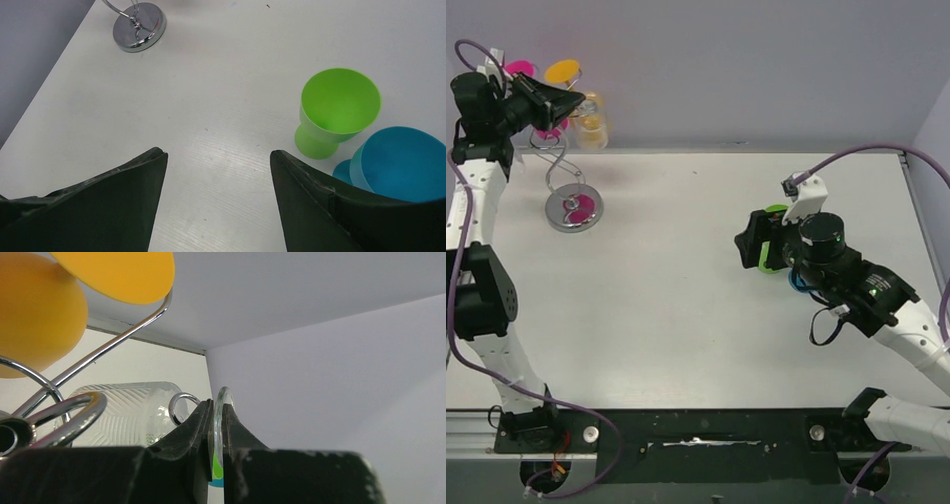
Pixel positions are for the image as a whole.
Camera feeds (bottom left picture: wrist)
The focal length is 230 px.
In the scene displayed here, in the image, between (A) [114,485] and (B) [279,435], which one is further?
(B) [279,435]

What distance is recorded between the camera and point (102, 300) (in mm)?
472

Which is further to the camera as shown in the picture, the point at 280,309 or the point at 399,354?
the point at 399,354

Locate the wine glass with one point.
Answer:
(224,393)

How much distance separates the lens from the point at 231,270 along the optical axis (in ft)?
1.446

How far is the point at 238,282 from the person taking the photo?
1.598ft

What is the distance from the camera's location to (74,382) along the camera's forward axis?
1.428 feet

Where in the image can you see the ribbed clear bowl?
(126,409)

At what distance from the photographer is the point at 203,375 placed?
0.962 meters

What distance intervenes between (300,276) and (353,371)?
51.8 cm

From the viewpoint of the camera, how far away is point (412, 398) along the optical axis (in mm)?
798

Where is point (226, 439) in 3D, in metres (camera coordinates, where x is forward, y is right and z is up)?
(0.085, 0.000, -0.022)

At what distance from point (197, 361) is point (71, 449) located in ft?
3.003

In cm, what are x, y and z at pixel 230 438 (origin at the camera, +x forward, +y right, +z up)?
(8.5, 0.2, -2.1)

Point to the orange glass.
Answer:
(36,309)

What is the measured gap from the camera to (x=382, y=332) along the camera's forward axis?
2.720 feet

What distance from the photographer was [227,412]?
11.6cm

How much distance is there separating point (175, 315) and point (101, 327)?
0.599 feet

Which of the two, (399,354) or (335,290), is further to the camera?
(399,354)

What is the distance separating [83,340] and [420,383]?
1030mm
